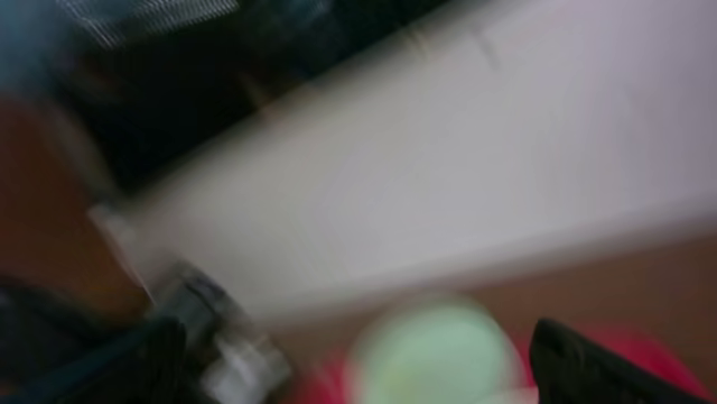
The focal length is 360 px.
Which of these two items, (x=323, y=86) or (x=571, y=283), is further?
(x=323, y=86)

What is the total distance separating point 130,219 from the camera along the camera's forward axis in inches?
38.73

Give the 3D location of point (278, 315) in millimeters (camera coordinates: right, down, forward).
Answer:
(-185, 277, 874)

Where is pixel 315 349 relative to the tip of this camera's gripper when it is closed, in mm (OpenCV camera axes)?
(-69, 225, 538)

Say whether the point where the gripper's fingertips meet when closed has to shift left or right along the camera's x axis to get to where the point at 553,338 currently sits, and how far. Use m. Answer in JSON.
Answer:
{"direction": "right", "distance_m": 0.047}

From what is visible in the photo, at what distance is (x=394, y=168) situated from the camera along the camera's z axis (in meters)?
0.647

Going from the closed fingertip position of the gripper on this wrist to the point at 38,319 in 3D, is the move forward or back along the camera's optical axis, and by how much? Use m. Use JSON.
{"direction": "forward", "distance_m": 0.136}

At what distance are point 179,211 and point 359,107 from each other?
54.7 centimetres

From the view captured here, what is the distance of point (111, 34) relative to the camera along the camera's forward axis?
0.789 meters

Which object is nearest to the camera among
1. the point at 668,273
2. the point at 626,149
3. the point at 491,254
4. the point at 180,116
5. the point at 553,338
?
the point at 553,338

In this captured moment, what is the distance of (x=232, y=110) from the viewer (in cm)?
73.9

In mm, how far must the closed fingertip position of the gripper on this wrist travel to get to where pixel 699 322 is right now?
423

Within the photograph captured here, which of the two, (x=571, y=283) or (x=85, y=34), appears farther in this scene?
(x=85, y=34)

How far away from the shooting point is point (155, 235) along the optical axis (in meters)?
0.963

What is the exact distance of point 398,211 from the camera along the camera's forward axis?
672 millimetres

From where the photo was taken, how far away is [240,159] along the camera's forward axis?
77.3cm

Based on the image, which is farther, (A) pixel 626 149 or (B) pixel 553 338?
(A) pixel 626 149

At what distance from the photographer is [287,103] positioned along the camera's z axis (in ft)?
2.255

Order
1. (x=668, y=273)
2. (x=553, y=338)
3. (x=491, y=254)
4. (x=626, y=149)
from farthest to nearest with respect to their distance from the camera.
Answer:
(x=491, y=254) → (x=626, y=149) → (x=668, y=273) → (x=553, y=338)

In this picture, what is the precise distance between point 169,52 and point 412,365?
749 millimetres

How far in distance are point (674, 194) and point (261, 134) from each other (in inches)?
27.01

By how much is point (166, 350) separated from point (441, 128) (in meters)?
0.562

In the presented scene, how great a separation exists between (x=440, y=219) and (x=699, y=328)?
36.1 cm

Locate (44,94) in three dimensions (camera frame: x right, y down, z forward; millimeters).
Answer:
(-797, -271, 923)

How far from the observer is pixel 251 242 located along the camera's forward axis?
83.7 centimetres

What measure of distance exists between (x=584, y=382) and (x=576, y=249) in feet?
1.856

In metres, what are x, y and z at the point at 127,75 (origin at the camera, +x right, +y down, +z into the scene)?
(-0.517, -0.283, 0.817)
